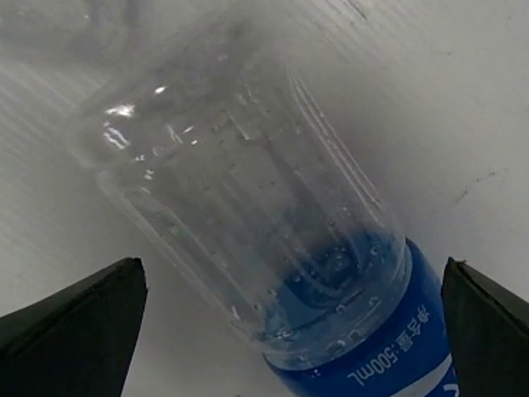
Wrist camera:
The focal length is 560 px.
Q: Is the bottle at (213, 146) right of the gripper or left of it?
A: Easy: left.
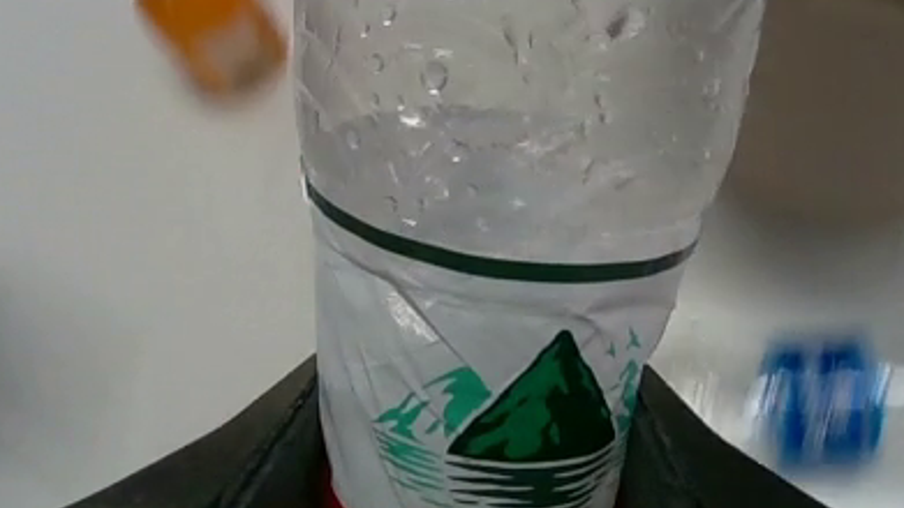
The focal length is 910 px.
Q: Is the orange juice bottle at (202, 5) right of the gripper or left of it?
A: Easy: left.
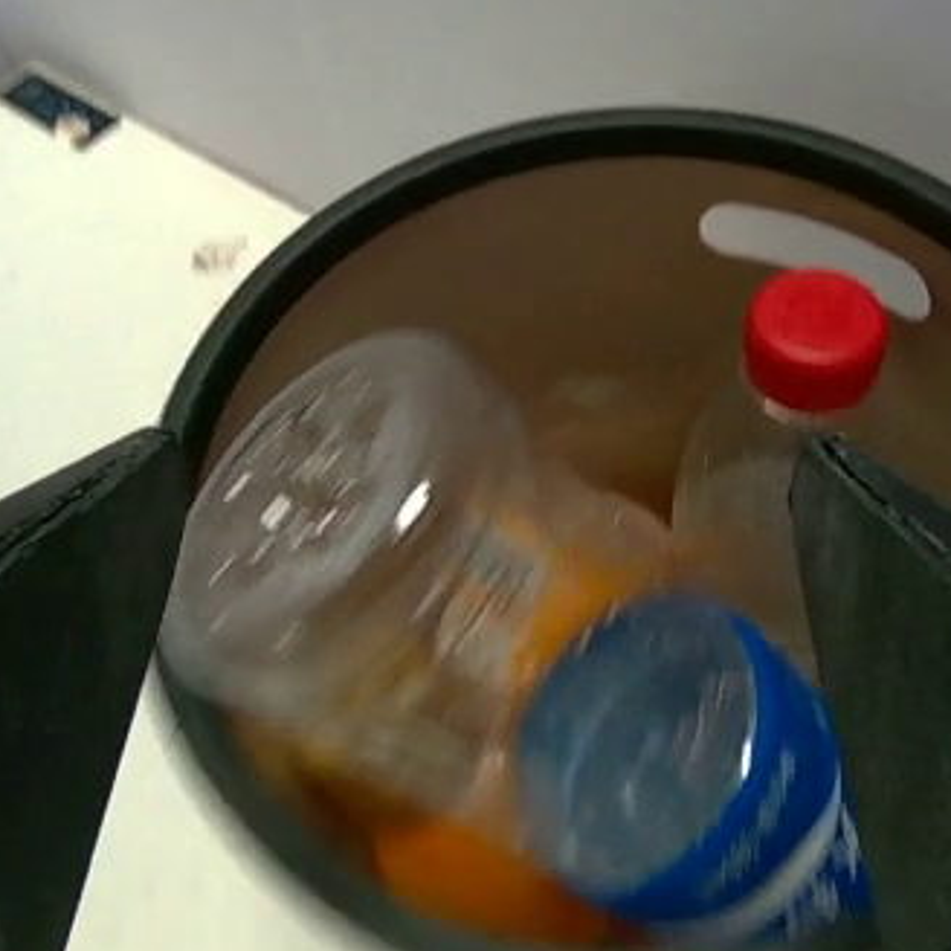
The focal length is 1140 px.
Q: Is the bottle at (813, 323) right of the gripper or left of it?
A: Easy: right.
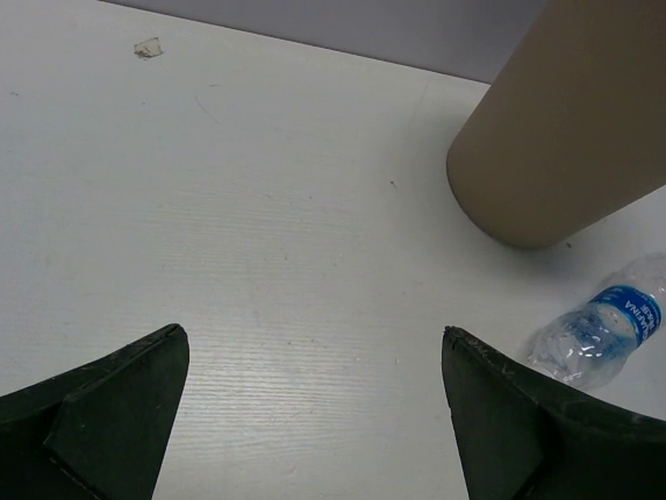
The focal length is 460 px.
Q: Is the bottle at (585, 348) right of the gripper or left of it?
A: Easy: right.
